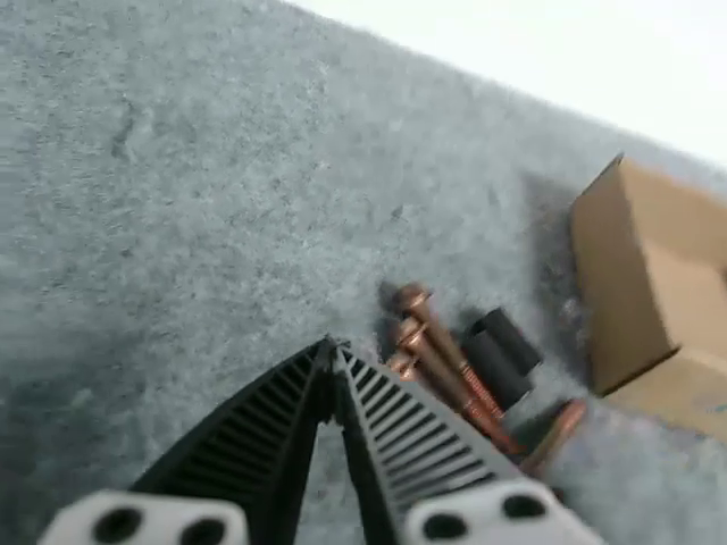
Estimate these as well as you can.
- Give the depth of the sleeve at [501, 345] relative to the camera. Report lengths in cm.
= 23
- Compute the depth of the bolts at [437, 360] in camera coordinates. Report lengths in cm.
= 21
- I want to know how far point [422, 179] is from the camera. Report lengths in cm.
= 30
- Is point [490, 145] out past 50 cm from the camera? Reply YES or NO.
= NO
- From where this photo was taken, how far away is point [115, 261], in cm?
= 20
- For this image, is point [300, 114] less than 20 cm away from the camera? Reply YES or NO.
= NO
